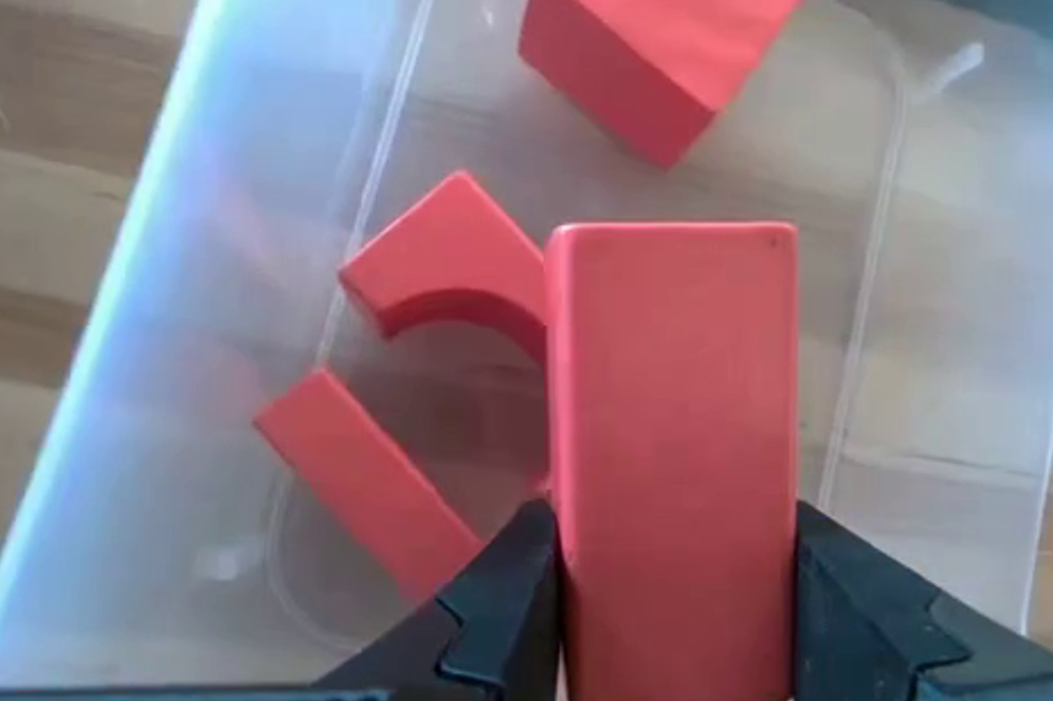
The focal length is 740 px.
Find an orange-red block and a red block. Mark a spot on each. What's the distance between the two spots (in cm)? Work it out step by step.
Orange-red block: pixel (344, 456), depth ≈ 12.1 cm
Red block: pixel (674, 294), depth ≈ 8.8 cm
Gap in the image plane ≈ 5.5 cm
Depth gap = 12.1 − 8.8 = 3.3 cm
Total distance = √(gap in the image plane² + depth gap²) = √(5.5² + 3.3²) = 6.4 cm
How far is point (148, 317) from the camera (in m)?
0.144
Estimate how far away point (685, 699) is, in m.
0.091
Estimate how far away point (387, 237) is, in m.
0.123
